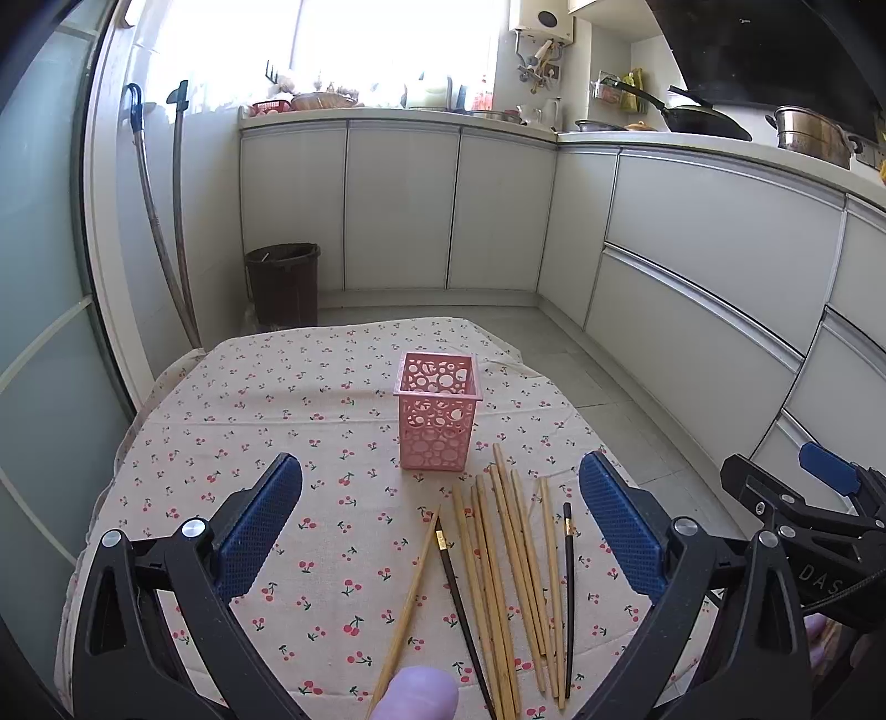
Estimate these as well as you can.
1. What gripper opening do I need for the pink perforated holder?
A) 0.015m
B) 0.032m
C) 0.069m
C) 0.069m
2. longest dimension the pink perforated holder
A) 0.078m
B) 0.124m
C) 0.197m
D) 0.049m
B) 0.124m
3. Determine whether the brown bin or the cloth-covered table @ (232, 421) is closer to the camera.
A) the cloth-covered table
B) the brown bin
A) the cloth-covered table
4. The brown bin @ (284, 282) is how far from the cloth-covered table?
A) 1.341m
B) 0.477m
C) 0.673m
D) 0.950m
C) 0.673m
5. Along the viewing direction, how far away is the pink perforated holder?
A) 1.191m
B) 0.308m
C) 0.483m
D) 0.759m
B) 0.308m
